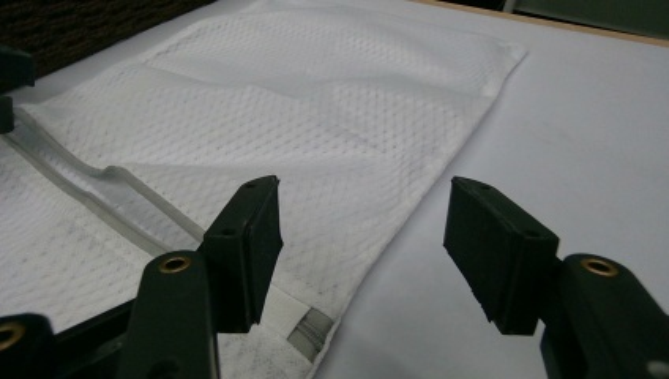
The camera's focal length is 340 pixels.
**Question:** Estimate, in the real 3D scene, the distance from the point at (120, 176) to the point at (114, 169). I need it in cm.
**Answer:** 0.5 cm

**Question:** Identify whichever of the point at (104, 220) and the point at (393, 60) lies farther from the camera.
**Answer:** the point at (393, 60)

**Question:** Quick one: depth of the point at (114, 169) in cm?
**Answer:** 20.6 cm

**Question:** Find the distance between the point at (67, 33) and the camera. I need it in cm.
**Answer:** 29.4 cm

